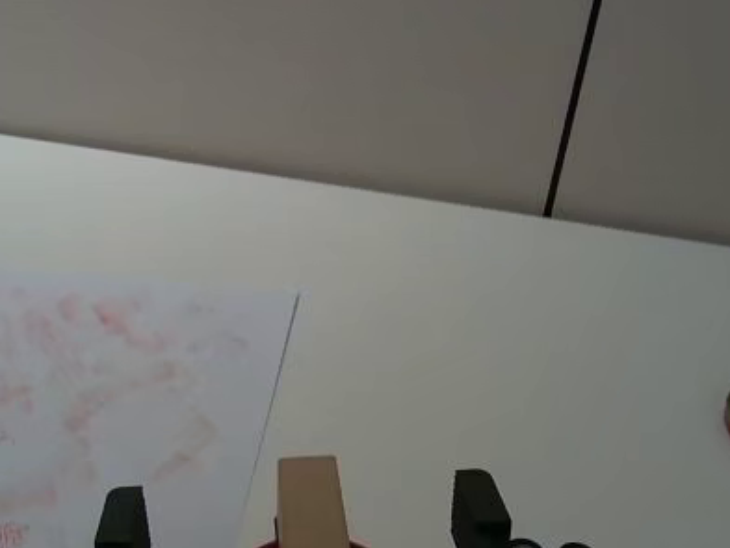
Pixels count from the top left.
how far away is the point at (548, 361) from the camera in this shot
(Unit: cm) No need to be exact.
34 cm
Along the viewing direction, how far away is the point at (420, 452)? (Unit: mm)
292 mm
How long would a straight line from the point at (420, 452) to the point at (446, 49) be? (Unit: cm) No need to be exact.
23 cm
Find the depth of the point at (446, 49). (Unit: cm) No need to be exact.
42 cm
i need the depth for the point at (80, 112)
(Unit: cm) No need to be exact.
48 cm
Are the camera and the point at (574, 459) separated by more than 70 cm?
No
